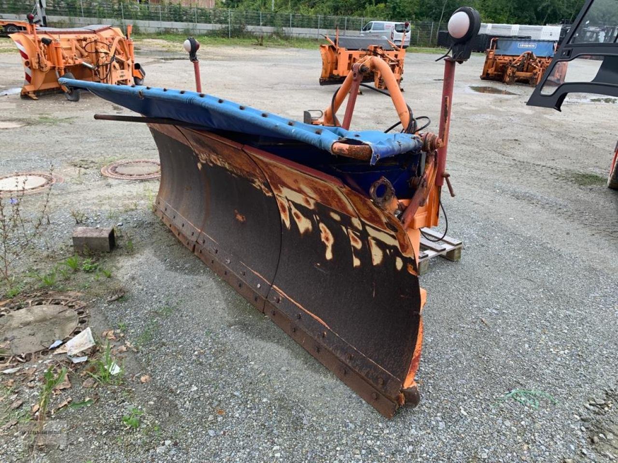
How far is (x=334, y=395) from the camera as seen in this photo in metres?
2.50

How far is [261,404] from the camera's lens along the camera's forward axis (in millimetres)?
2438

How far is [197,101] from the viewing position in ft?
7.29

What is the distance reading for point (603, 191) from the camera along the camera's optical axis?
6.03 meters

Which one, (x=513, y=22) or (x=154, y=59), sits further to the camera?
(x=513, y=22)

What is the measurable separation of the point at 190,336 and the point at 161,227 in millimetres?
1742

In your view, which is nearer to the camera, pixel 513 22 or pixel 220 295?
pixel 220 295

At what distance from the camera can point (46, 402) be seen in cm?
235

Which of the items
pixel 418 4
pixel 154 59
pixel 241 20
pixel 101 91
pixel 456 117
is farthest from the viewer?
pixel 418 4

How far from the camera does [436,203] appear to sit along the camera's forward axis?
275cm

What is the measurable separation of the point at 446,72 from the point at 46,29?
387 inches

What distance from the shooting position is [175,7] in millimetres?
28078

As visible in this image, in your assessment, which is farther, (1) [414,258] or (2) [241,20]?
(2) [241,20]

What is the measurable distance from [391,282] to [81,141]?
20.5 ft

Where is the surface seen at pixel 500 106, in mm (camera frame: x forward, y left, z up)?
(12156, -4950, 3219)

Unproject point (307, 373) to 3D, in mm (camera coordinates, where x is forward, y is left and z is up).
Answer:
(2660, 10, -800)

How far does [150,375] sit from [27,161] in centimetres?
463

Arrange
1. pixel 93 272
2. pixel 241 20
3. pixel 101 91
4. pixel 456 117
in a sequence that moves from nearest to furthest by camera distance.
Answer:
pixel 101 91, pixel 93 272, pixel 456 117, pixel 241 20

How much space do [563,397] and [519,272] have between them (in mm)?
1505

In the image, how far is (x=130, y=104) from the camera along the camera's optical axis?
2.92 m

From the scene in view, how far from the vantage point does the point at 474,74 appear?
64.7 ft

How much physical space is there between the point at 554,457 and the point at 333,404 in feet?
3.44

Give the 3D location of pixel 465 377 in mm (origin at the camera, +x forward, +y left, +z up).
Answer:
(2664, -886, -825)
